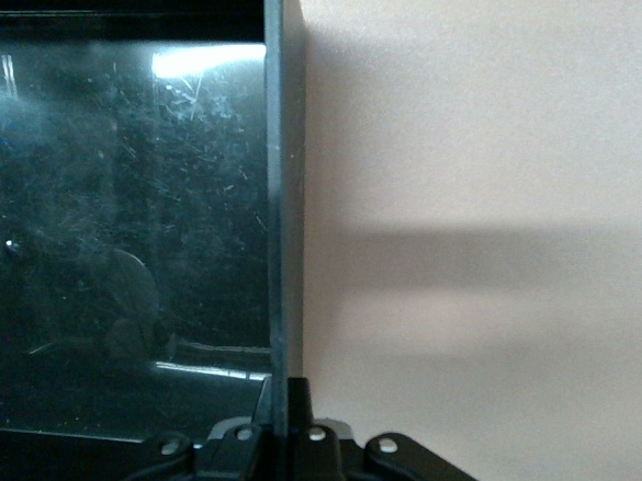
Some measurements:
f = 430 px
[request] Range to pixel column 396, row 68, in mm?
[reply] 193 mm
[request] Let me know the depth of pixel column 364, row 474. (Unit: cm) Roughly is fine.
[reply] 11 cm
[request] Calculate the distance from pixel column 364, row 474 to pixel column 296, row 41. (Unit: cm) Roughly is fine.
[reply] 13 cm
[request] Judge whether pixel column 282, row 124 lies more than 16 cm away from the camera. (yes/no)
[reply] No
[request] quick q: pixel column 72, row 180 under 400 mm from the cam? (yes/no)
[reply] Yes
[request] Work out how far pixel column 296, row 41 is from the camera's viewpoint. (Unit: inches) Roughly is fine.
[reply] 5 in
